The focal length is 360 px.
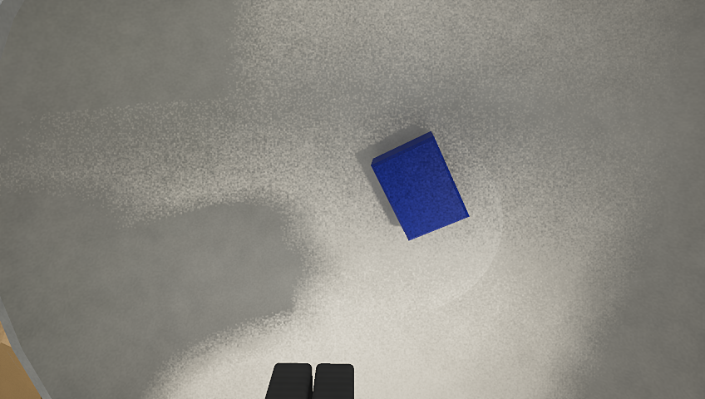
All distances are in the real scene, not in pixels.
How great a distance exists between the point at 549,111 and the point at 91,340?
0.504 feet

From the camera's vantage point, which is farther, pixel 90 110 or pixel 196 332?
pixel 196 332

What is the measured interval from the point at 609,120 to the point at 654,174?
0.74 inches

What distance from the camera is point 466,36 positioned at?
3.98 inches

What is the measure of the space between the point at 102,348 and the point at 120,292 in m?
0.02

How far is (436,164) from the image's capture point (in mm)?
114

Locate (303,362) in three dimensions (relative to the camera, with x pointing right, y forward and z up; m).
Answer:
(-0.020, 0.147, -0.067)

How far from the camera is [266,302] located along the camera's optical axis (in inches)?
5.72

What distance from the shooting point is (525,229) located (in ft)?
0.42

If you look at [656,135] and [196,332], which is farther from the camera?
[196,332]

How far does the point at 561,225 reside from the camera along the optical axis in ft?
0.40

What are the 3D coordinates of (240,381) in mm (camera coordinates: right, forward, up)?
(-43, 136, -70)

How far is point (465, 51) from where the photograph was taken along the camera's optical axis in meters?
0.10

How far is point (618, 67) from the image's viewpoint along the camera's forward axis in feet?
0.29

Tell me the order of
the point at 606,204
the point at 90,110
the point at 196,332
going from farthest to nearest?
the point at 196,332 > the point at 606,204 > the point at 90,110

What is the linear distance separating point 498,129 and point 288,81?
0.229 feet

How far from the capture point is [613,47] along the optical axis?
8.7 cm
